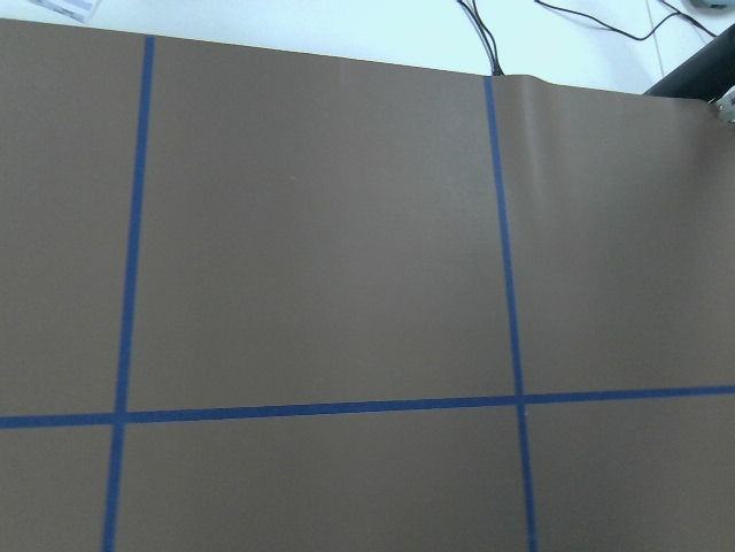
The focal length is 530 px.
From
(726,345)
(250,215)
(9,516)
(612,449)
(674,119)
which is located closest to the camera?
(9,516)

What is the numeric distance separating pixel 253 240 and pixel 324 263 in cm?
7.8

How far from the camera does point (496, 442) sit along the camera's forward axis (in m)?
0.57

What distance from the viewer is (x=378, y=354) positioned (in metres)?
0.56

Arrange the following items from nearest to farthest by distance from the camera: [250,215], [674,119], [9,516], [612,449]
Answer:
[9,516], [250,215], [612,449], [674,119]

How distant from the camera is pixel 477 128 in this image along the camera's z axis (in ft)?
2.16

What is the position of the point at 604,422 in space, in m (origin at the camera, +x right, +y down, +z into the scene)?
(0.270, 0.164, 0.606)

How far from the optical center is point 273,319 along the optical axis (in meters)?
0.54

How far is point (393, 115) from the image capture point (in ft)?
2.07

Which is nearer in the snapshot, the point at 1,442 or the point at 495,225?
the point at 1,442

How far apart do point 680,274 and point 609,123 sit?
0.718 ft

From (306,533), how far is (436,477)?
0.14 metres

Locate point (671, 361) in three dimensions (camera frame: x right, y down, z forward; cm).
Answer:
(37.0, 10.2, 64.9)

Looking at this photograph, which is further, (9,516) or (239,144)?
(239,144)

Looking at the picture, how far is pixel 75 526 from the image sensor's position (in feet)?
1.49

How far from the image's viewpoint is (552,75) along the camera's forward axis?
2.798 feet

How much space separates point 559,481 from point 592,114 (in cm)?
46.7

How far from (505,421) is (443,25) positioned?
59.9cm

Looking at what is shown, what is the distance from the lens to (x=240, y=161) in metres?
0.57

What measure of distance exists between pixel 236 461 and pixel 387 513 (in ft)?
0.51

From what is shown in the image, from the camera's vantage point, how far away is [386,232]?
1.946 feet

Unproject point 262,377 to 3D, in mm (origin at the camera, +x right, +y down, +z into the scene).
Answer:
(-103, 97, 522)

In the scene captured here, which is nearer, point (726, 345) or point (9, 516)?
point (9, 516)
